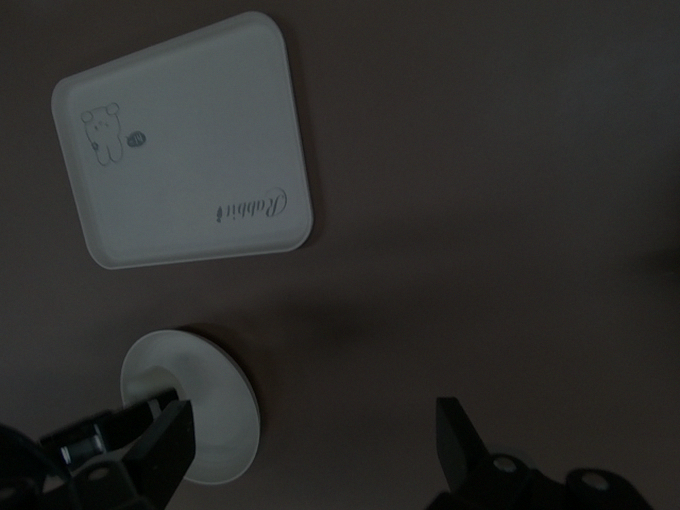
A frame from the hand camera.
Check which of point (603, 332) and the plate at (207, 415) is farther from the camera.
The plate at (207, 415)
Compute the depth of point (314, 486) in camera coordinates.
47.0 centimetres
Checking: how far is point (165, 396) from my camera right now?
44.3 centimetres
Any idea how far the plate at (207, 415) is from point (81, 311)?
22.6 centimetres
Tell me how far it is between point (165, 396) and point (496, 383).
34.1 centimetres
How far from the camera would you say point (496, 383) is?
37.3 centimetres
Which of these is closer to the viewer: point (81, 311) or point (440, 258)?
Point (440, 258)
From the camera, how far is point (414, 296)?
38.2 centimetres
